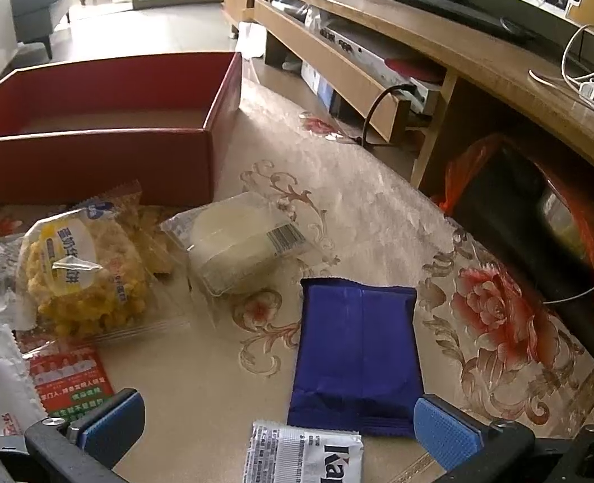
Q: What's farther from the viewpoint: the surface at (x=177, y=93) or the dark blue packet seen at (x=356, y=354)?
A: surface at (x=177, y=93)
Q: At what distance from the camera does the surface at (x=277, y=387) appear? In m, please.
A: 0.221
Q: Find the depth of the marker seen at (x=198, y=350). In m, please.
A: No marker visible.
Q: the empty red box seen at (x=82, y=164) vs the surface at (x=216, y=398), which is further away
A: empty red box seen at (x=82, y=164)
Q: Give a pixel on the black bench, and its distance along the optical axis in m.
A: Not visible.
